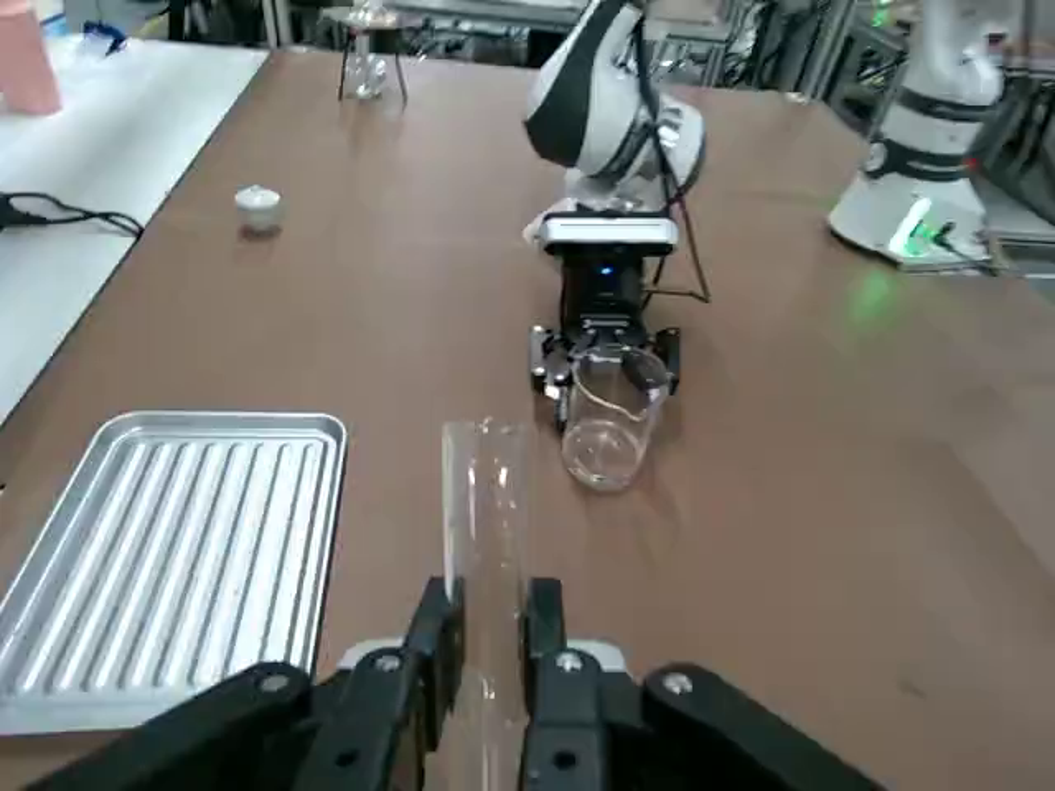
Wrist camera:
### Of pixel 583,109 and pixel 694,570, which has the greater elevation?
Pixel 583,109

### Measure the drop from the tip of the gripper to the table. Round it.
27 centimeters

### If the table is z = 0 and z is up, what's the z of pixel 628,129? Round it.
21 centimeters

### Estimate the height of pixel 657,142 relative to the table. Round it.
21 centimeters

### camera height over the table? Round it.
41 centimeters

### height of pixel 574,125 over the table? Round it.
21 centimeters

